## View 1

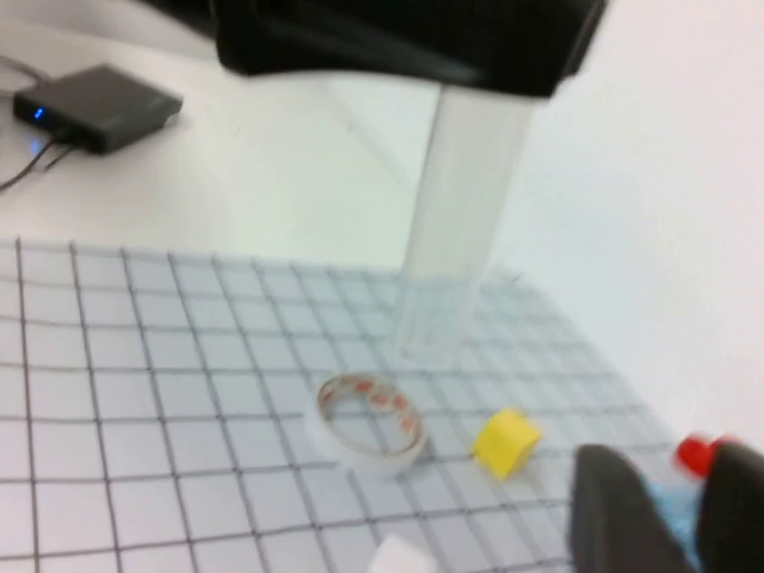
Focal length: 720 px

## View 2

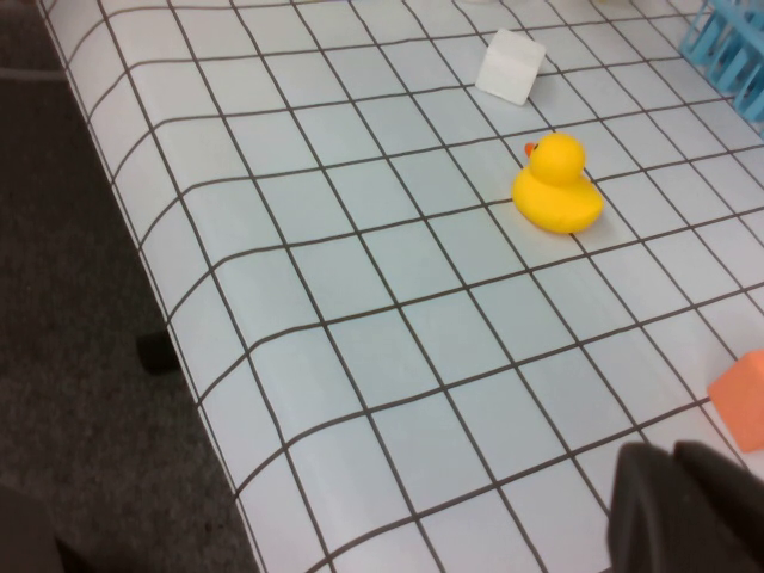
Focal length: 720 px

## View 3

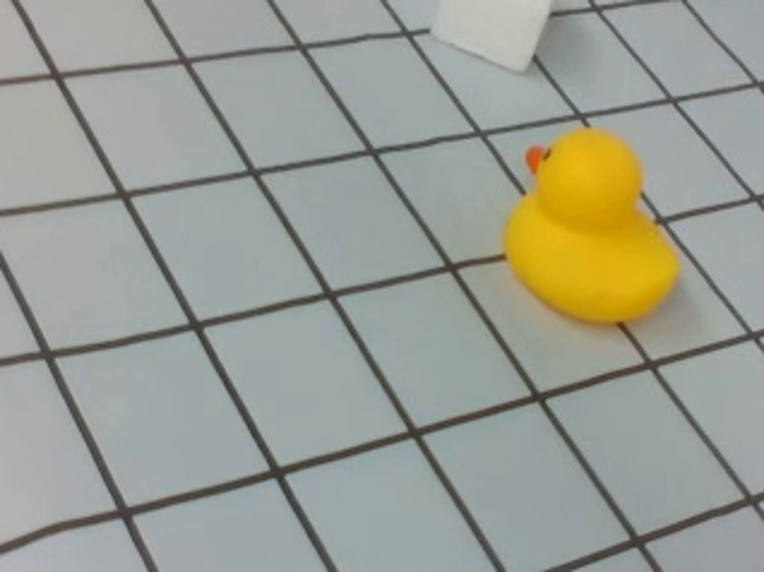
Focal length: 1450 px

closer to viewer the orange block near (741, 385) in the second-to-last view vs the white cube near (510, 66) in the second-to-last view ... The orange block
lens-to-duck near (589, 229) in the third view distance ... 40.1 cm
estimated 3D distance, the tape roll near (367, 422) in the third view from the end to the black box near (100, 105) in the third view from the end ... 47.4 cm
